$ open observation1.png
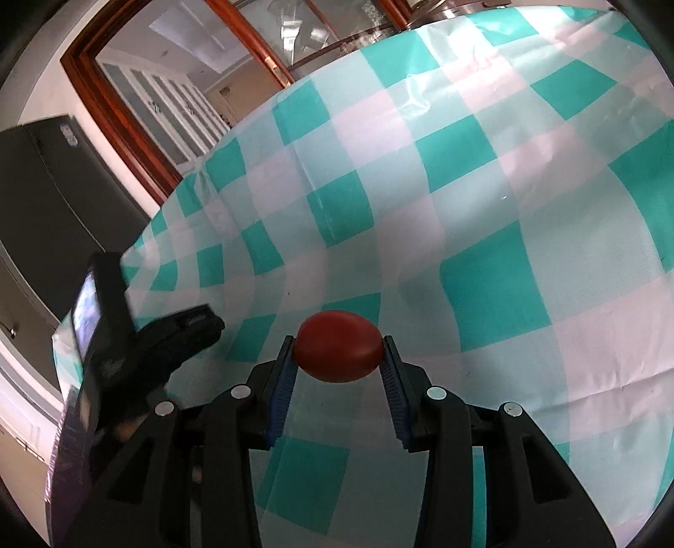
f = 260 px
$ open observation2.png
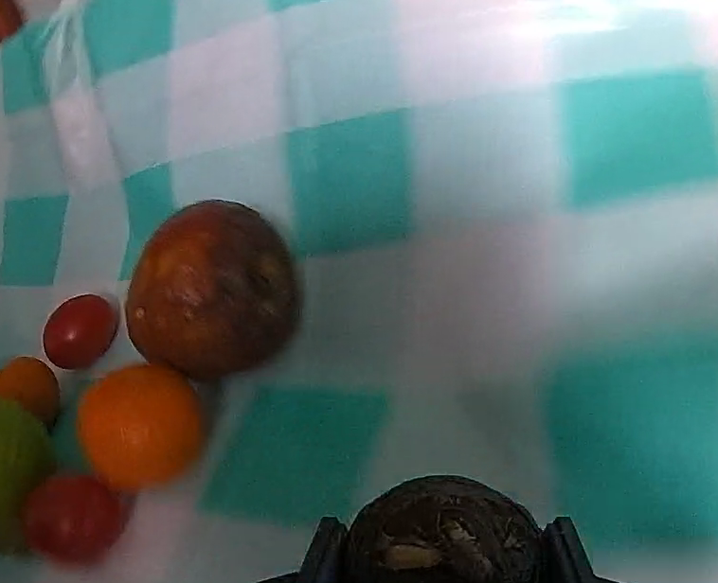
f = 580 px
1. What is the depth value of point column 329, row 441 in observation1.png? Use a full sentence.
Measured from the camera, point column 329, row 441 in observation1.png is 130 millimetres away.
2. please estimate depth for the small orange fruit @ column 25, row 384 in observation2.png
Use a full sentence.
The small orange fruit @ column 25, row 384 in observation2.png appears at a camera distance of 229 millimetres.
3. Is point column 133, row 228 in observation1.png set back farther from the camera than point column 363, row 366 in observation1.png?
yes
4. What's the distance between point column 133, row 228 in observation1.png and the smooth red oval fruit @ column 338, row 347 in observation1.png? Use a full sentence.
Measured point to point, point column 133, row 228 in observation1.png and the smooth red oval fruit @ column 338, row 347 in observation1.png are 1201 millimetres apart.
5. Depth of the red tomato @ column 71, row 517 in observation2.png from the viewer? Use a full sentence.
The red tomato @ column 71, row 517 in observation2.png is at a depth of 159 millimetres.
